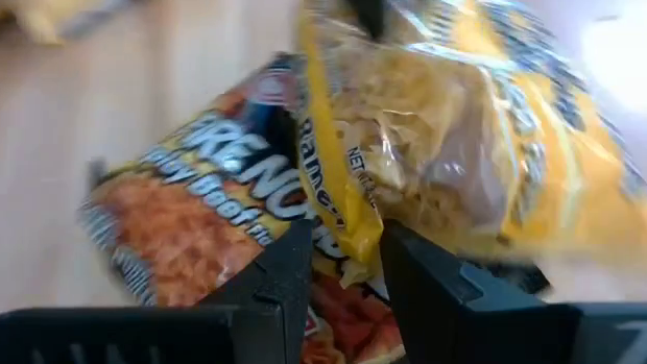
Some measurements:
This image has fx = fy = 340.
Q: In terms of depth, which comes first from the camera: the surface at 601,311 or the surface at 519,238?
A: The surface at 601,311.
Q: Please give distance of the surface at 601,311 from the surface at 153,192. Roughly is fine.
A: 12 cm.
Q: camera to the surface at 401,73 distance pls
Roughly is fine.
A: 10 cm.
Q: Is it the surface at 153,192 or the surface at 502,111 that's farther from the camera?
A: The surface at 153,192.
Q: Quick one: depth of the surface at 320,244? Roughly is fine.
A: 10 cm.
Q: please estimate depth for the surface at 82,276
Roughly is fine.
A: 14 cm.
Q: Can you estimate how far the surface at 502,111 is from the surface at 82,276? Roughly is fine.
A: 17 cm.
